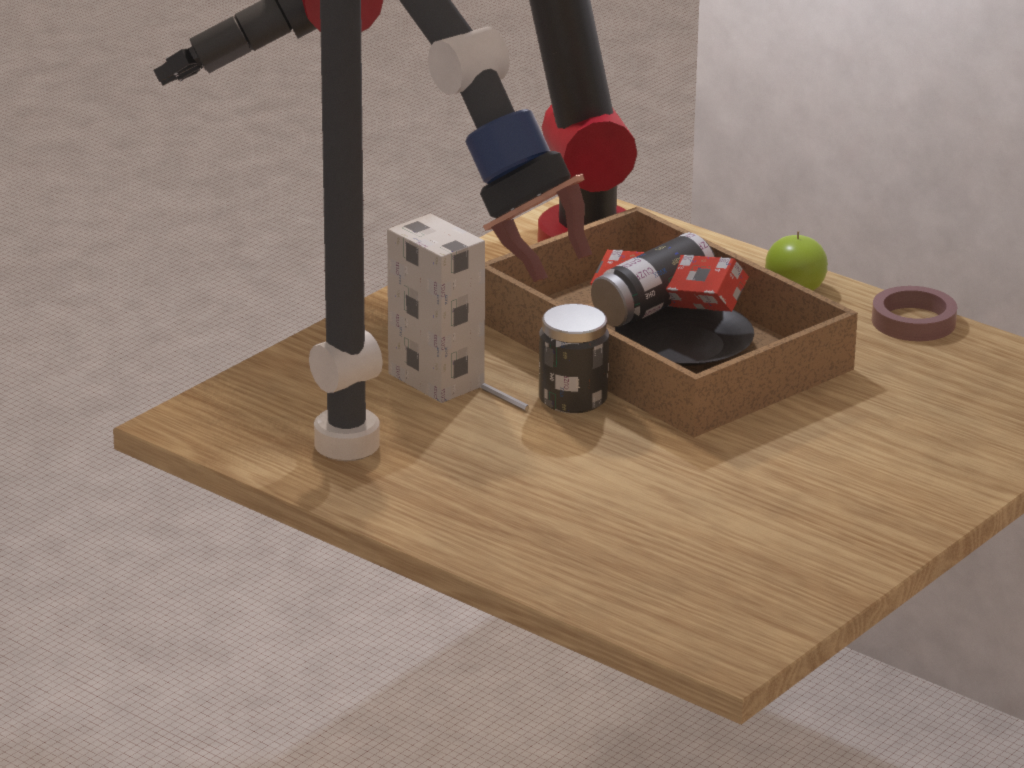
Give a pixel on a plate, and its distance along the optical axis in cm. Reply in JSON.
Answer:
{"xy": [691, 334], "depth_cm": 392.4}

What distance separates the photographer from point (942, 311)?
156.72 inches

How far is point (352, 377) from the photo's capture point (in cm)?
361.4

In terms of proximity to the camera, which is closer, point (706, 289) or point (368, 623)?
point (706, 289)

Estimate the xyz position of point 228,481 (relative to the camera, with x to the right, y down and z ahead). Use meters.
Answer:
(-0.313, 0.108, 3.625)

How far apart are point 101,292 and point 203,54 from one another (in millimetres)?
1863

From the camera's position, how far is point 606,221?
4.041 m

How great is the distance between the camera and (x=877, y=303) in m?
3.963

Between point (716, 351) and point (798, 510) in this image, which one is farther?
point (716, 351)

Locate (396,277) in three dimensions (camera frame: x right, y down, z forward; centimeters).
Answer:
(-13.3, -12.2, 376.9)

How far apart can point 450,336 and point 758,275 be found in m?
0.415

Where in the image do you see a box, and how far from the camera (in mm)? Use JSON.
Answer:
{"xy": [436, 307], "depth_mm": 3728}

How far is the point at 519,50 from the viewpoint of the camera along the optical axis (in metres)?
6.655

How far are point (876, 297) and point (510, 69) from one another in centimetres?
267.9

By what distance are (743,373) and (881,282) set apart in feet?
2.384

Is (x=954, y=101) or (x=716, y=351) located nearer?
(x=716, y=351)

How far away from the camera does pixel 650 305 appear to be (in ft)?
12.747

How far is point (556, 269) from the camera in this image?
157.98 inches

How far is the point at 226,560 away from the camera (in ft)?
16.032
